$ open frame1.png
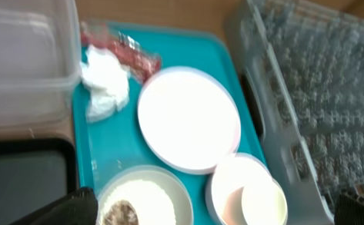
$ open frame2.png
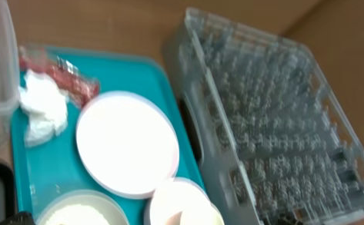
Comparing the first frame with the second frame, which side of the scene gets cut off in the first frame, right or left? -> right
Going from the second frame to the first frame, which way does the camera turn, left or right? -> left
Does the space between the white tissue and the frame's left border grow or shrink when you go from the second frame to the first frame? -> grow
